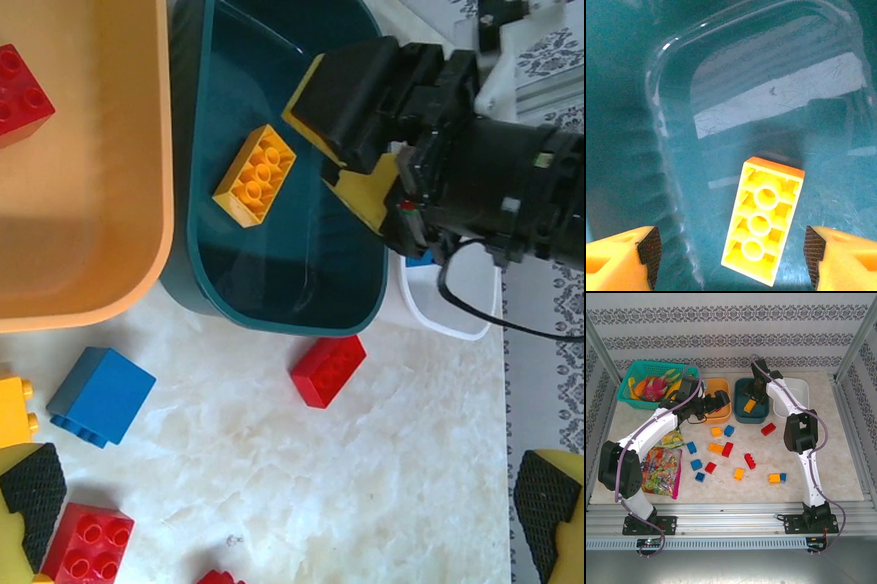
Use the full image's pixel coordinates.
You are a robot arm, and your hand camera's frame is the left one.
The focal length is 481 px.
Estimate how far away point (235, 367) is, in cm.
32.9
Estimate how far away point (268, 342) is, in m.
0.351
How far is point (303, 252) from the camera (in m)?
0.374
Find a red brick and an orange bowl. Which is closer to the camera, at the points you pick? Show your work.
Red brick: at (329, 369), depth ≈ 36.1 cm
Orange bowl: at (88, 280), depth ≈ 24.7 cm
Compare the depths: 24.7 < 36.1
Answer: orange bowl
